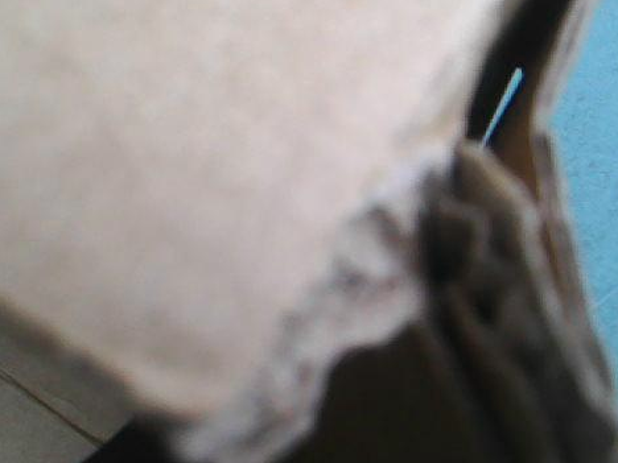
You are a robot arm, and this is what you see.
Input: Say whether the spot at pixel (x=565, y=174) is located less than 0.4 m from the camera that shot this.
Output: Yes
Input: Guess how far the spot at pixel (x=561, y=141) is from the lens. Report lengths in m.
Output: About 0.263 m
Input: distance camera the spot at pixel (x=590, y=215)
Report lengths in m.
Output: About 0.252 m
Input: Estimate how far from the lens the spot at pixel (x=616, y=216) is. Report lengths in m.
Output: About 0.251 m
Input: Is the spot at pixel (x=612, y=75) further away from the camera than the spot at pixel (x=12, y=462)?
Output: Yes
Input: What distance separates the spot at pixel (x=60, y=435) from the camera (m)?
Output: About 0.215 m
